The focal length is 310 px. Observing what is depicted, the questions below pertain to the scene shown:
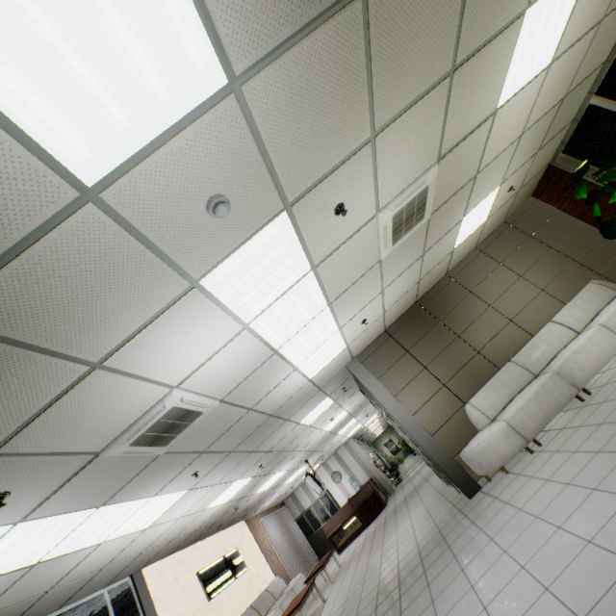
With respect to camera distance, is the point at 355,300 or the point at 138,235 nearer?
the point at 138,235

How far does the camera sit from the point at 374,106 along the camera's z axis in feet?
8.23

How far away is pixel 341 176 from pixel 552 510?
3.98 meters

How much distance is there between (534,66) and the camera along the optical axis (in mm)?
3695

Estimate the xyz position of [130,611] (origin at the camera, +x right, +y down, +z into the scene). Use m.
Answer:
(-3.76, 6.43, 6.52)

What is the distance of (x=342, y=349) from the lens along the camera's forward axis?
6.09 m

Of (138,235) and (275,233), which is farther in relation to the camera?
(275,233)

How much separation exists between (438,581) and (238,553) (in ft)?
30.1

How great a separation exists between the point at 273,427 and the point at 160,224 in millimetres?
5558

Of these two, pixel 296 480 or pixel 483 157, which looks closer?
pixel 483 157

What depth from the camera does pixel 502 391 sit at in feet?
19.2

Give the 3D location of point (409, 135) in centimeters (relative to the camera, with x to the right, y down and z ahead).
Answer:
(100, -170, 304)

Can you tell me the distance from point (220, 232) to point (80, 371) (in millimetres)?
1517

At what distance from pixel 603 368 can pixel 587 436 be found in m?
2.53

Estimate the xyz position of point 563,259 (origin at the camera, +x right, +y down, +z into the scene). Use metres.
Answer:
(5.65, -1.07, 6.80)

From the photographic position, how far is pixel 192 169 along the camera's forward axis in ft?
6.26

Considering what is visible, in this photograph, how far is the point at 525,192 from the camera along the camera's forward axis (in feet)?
23.0

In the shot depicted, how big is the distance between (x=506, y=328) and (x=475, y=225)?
2.26 meters

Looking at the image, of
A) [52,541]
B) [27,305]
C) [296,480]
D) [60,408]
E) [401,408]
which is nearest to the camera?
[27,305]

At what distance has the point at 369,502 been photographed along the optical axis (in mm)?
13281

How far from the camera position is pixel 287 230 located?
2812 mm

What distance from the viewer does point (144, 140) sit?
5.39 feet

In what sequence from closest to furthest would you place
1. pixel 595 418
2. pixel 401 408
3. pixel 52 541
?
pixel 52 541, pixel 595 418, pixel 401 408
